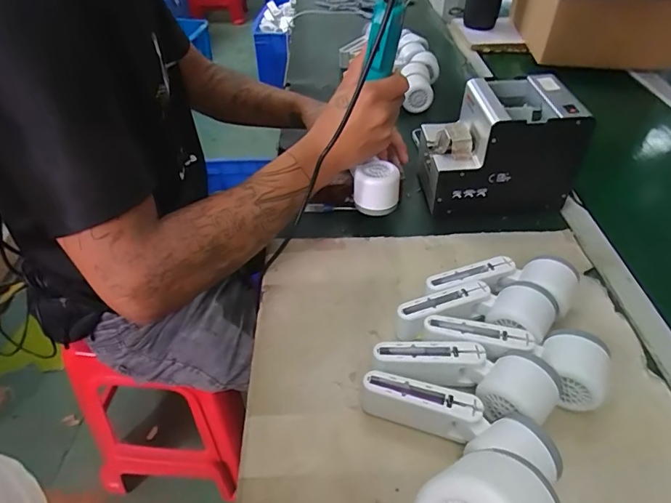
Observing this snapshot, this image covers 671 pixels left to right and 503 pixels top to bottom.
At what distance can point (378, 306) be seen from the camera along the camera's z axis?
1.706 feet

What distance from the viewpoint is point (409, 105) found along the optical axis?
828 mm

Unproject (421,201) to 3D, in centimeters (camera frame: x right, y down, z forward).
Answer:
(12.8, -7.4, 68.4)

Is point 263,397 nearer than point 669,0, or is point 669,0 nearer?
point 263,397

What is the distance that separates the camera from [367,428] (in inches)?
16.58

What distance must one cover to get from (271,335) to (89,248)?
0.20m

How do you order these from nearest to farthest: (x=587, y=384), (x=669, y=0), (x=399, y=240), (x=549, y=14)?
(x=587, y=384) → (x=399, y=240) → (x=669, y=0) → (x=549, y=14)

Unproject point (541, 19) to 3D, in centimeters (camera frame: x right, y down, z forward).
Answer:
(45.1, -50.7, 100.7)

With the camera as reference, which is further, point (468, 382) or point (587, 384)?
point (468, 382)

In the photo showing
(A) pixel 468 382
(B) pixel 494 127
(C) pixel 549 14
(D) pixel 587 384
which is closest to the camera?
(D) pixel 587 384

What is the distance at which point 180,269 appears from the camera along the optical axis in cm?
45.4

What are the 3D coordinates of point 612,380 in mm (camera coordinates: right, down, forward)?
(265, 124, 440)

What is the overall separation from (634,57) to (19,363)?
1.69m

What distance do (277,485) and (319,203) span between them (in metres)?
0.37

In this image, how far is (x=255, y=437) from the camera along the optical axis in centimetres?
41.4

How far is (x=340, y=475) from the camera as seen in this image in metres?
0.39

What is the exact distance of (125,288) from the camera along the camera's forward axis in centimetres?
43.9

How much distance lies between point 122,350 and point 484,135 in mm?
599

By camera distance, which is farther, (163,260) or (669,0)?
(669,0)

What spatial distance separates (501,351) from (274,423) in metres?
0.22

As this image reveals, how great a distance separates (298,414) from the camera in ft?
1.43

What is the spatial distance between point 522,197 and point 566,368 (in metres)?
0.28

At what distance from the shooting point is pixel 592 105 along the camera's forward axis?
106.3 cm
